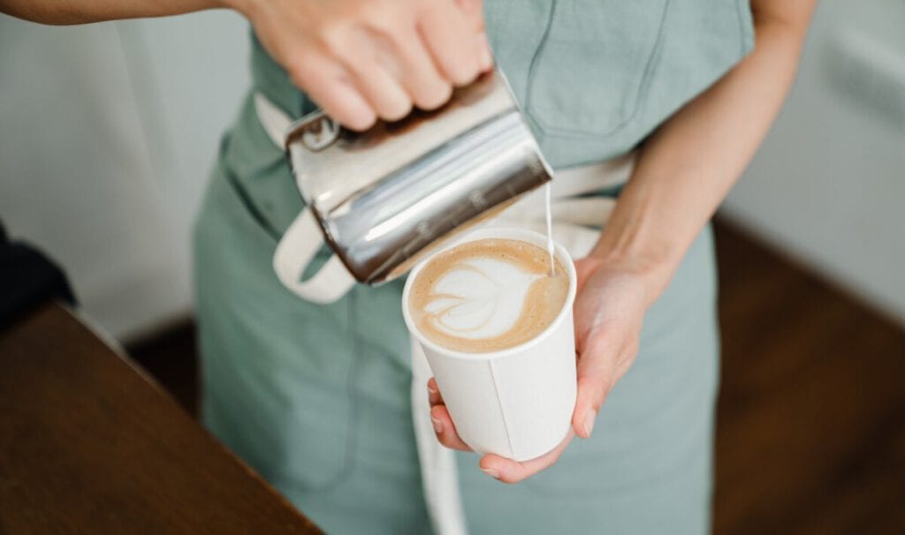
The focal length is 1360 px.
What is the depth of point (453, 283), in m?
0.635
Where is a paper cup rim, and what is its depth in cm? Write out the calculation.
Pixel: (503, 236)
Opposite edges: (406, 325), (572, 261)
Size in the image = √((572 - 406)² + (325 - 261)²) = 178 px
True size ≈ 8.3 cm
Depth = focal length × true size / size in the image = 1360 × 8.3 / 178 = 63.4 cm
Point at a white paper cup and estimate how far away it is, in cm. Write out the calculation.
Pixel: (509, 376)
Opposite edges: (496, 228), (516, 459)
Size in the image = √((516 - 496)² + (459 - 228)²) = 232 px
True size ≈ 10.6 cm
Depth = focal length × true size / size in the image = 1360 × 10.6 / 232 = 62.1 cm
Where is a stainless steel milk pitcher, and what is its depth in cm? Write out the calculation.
Pixel: (407, 183)
Opposite edges: (274, 259), (527, 125)
Size in the image = √((527 - 274)² + (259 - 125)²) = 286 px
True size ≈ 12.0 cm
Depth = focal length × true size / size in the image = 1360 × 12.0 / 286 = 57.1 cm
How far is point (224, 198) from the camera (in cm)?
79.5
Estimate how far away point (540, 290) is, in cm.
62.4
